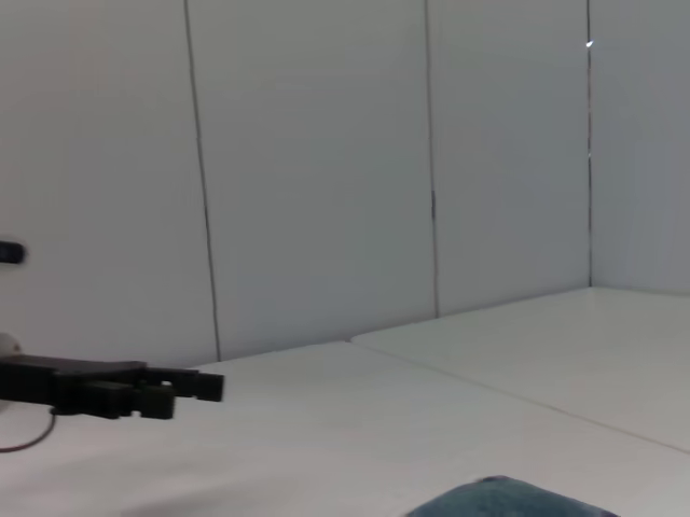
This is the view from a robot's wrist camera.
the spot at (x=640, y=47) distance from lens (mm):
1145
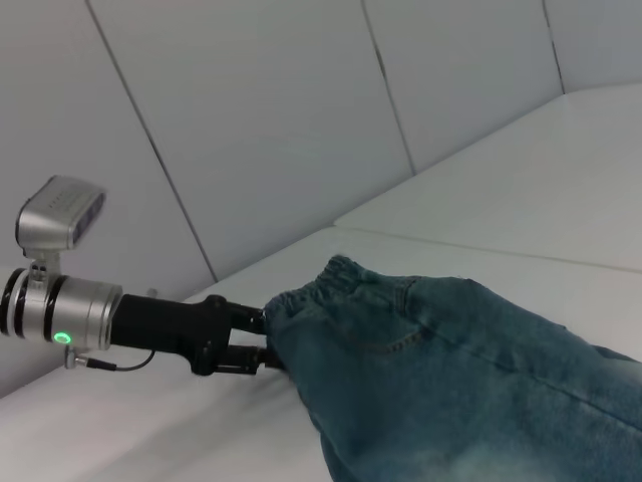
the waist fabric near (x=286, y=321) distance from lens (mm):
539
